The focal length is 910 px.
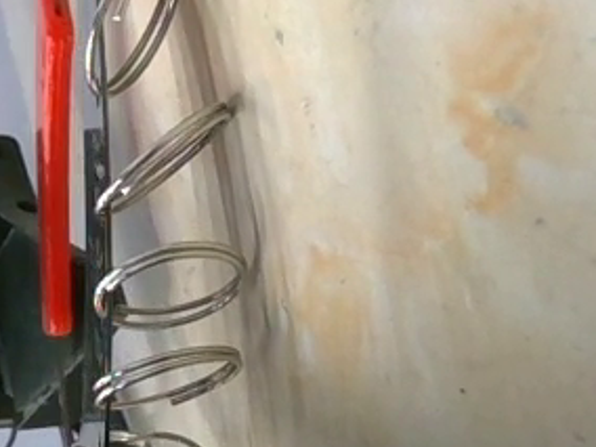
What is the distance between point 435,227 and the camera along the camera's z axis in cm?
7.6

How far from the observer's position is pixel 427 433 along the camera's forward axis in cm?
8.7

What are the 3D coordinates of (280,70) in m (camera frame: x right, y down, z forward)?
(-0.002, -0.016, 0.102)

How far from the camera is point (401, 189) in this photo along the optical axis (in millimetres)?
80

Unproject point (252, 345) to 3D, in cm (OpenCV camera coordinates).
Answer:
(-0.8, 2.0, 14.9)

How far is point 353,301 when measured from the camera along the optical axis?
97mm

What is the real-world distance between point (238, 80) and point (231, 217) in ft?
0.10

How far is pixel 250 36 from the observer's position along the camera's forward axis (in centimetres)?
10.9

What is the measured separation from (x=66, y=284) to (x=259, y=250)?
89 millimetres

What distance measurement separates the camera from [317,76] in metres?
0.09

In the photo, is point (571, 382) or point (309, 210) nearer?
point (571, 382)

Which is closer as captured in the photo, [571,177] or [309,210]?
[571,177]

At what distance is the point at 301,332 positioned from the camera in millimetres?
120

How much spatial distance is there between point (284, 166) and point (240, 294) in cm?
4.4

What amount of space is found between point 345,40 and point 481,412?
1.34 inches

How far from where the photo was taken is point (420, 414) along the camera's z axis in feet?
0.29

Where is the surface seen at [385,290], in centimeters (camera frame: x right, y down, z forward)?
(0.8, 0.7, 8.8)

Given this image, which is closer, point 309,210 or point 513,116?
point 513,116

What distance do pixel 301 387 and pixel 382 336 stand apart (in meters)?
0.04

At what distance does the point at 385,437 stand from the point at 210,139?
5.9 cm

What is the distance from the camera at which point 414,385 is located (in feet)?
0.29
